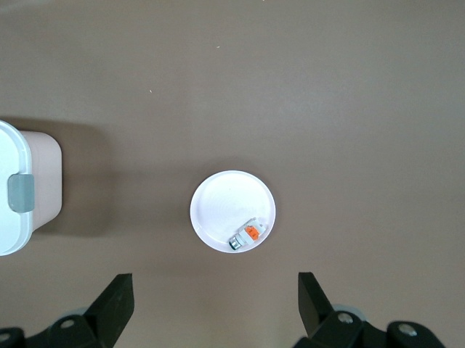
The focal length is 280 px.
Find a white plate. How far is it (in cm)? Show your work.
Pixel: (231, 197)
Opposite edges: (190, 211), (275, 211)
Span in pixels = 275 − 190 = 85 px
True span ≈ 18.4 cm
Depth = focal length × true span ÷ span in pixels = 280 × 18.4 ÷ 85 = 60.6 cm
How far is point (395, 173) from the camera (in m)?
0.61
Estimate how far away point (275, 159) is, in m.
0.61
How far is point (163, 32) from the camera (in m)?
0.57
